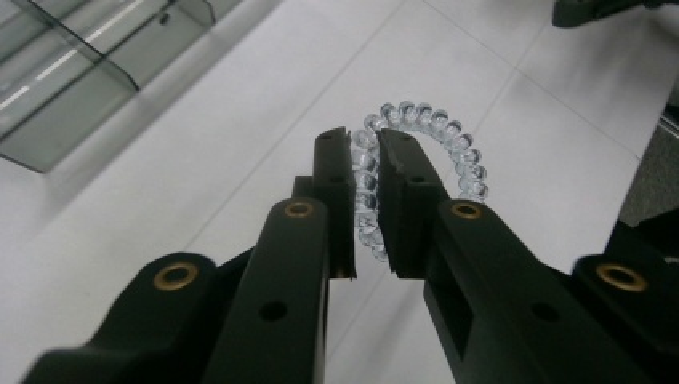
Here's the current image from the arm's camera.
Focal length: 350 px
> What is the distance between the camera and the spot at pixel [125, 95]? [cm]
In this image, the depth of the spot at pixel [125, 95] is roughly 19.2 cm.
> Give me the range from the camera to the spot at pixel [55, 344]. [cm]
The spot at pixel [55, 344] appears at a camera distance of 15.8 cm.
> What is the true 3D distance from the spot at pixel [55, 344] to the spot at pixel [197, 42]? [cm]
The actual distance between the spot at pixel [55, 344] and the spot at pixel [197, 42] is close to 17.3 cm.
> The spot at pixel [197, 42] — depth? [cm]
The camera sees the spot at pixel [197, 42] at a depth of 20.7 cm.
